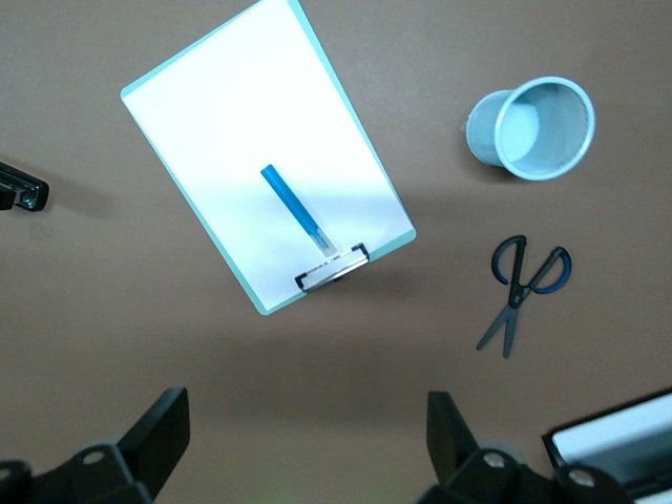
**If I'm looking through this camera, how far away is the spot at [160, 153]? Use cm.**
46.8 centimeters.

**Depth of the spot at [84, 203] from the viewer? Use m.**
0.486 meters.

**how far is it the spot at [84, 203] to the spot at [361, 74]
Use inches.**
14.2 inches.

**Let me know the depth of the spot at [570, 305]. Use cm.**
51.5 centimeters.

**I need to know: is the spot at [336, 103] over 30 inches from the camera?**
No.

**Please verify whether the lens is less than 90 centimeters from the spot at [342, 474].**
Yes.

